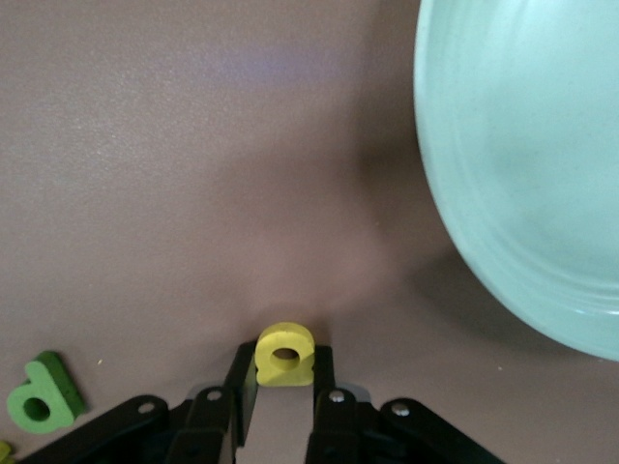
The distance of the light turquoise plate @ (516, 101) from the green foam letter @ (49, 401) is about 8 inches.
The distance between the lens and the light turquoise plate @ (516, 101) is 5 inches.
